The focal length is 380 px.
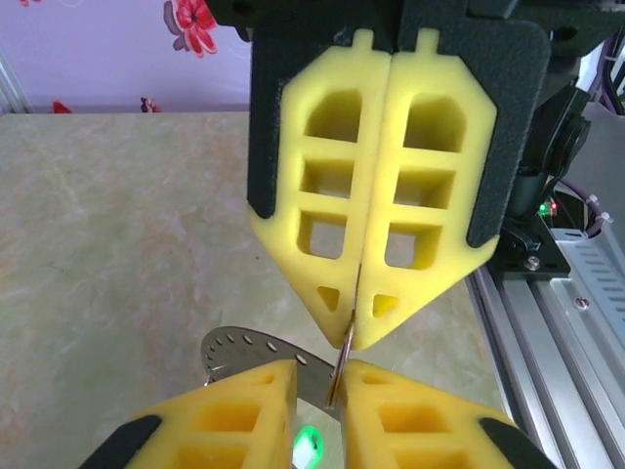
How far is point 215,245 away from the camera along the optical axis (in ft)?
1.31

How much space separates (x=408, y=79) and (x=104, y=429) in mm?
301

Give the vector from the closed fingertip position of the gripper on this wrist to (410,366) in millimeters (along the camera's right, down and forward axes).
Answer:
(74, 71, 196)

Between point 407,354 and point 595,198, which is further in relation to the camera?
point 595,198

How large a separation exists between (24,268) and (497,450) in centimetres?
45.6

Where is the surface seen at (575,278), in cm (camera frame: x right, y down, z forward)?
(24.2, 4.1, 34.9)

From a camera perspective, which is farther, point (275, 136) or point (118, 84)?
point (118, 84)

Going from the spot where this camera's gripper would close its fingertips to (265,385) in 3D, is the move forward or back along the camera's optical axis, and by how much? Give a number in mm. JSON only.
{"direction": "back", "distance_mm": 19}

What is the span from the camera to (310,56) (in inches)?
2.74

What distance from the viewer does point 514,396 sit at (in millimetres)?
276

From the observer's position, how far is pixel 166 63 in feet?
2.15

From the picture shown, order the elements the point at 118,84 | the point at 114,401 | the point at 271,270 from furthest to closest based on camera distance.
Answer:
the point at 118,84 > the point at 271,270 > the point at 114,401

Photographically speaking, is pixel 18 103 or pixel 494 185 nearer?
pixel 494 185

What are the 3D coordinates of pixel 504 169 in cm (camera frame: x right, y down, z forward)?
(3.5, -1.2, 7.0)

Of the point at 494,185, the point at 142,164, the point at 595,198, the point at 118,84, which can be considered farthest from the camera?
the point at 118,84

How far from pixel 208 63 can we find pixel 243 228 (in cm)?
38.2

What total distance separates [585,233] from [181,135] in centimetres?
54.7

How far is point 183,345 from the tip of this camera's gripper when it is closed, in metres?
0.25

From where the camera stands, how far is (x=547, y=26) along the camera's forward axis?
0.09 meters

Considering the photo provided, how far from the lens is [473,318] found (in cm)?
32.3

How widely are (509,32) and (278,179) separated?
0.157 ft

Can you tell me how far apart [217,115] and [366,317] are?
2.031 feet

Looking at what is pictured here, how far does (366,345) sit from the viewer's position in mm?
85

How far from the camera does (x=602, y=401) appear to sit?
0.27m

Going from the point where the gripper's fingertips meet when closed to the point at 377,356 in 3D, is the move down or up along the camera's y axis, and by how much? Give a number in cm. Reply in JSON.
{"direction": "down", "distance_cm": 6.5}

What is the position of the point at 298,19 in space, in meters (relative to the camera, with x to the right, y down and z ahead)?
(-0.003, -0.039, 0.069)

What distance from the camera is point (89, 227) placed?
429 millimetres
